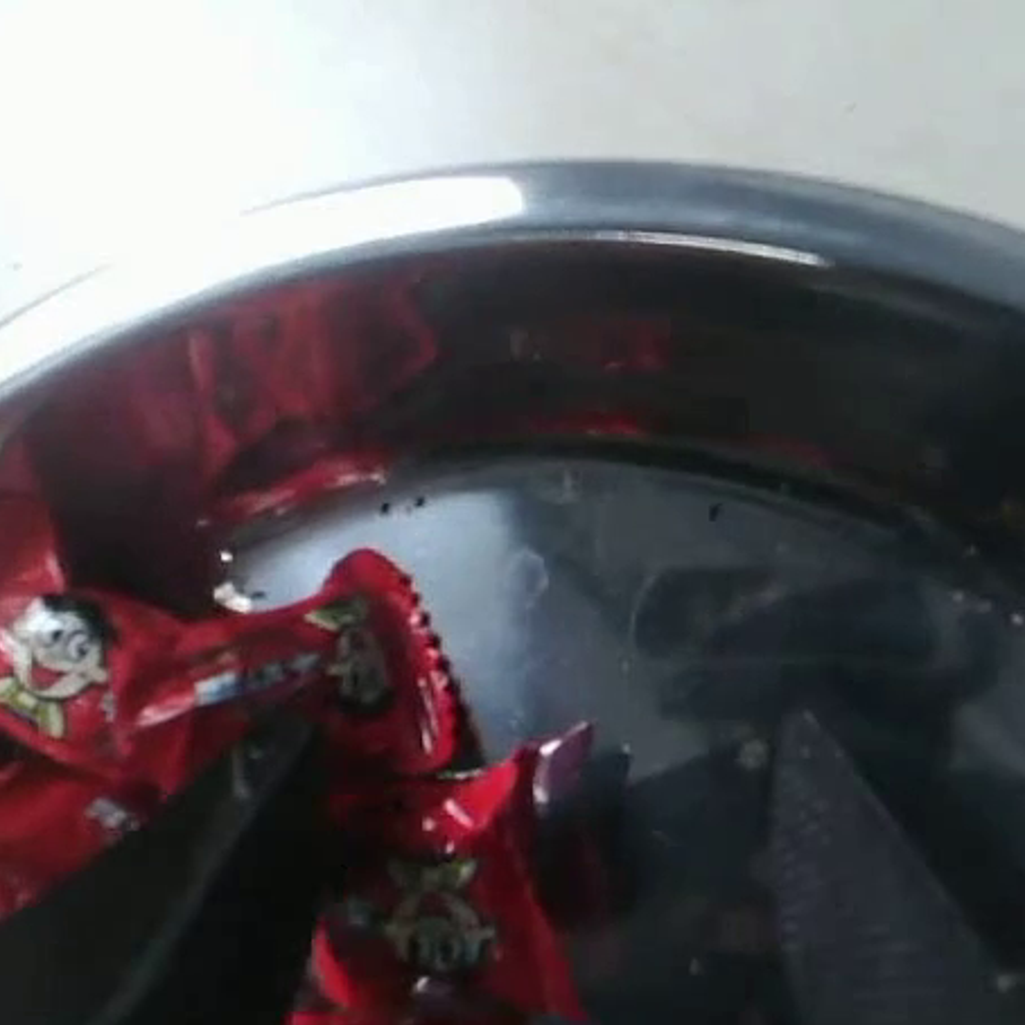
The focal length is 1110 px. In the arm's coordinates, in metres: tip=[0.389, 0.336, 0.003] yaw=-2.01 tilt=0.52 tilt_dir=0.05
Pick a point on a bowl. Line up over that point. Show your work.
Bowl: at (520, 217)
Going straight down, the gripper lands at: (585, 769)
Offset right in the picture: about 0.001 m
Offset up in the picture: about 0.057 m
Picture right, in the arm's axes = (cos(yaw), sin(yaw)) = (cos(-2.01), sin(-2.01)) = (-0.425, -0.905)
Picture up, in the arm's axes = (-sin(yaw), cos(yaw)) = (0.905, -0.425)
Move = offset right * picture right + offset up * picture up = 0.001 * (-0.425, -0.905) + 0.057 * (0.905, -0.425) = (0.051, -0.025) m
New position = tip + move = (0.389, 0.336) + (0.051, -0.025) = (0.440, 0.311) m
Distance to move = sqrt(0.051^2 + (-0.025)^2) = 0.057 m
Lined up before the move (within 0.02 m)? 0.057 >= 0.02, so no
